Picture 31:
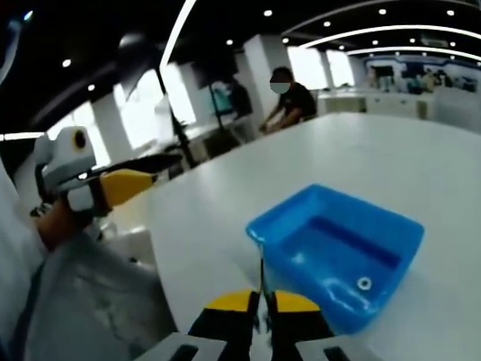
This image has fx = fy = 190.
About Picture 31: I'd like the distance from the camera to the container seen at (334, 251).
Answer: 19.8 cm
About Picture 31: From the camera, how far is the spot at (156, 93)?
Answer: 338.6 cm
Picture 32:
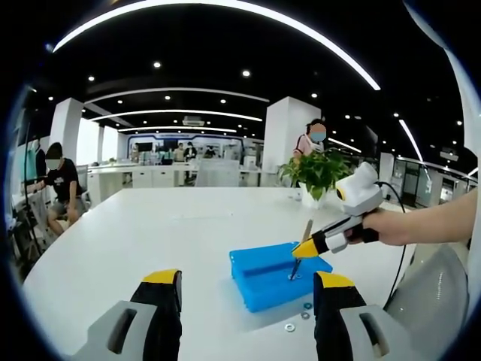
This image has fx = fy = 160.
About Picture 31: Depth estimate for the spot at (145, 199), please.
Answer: 61.3 cm
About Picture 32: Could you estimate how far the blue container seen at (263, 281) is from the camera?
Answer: 28.1 cm
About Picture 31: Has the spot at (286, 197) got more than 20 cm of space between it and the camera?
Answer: yes
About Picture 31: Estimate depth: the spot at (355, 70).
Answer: 463.1 cm
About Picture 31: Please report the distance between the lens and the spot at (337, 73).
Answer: 468.6 cm
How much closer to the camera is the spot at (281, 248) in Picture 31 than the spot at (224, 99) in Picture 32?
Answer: 342.1 cm
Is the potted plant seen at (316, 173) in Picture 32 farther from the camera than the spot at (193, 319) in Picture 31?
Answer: yes
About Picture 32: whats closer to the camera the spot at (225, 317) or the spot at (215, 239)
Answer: the spot at (225, 317)
